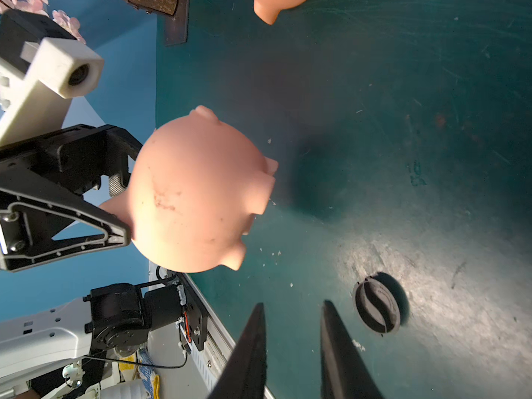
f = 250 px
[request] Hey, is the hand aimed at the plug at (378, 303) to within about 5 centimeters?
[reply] No
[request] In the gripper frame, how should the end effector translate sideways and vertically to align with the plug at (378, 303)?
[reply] Right: 6.3 centimeters, down: 6.5 centimeters
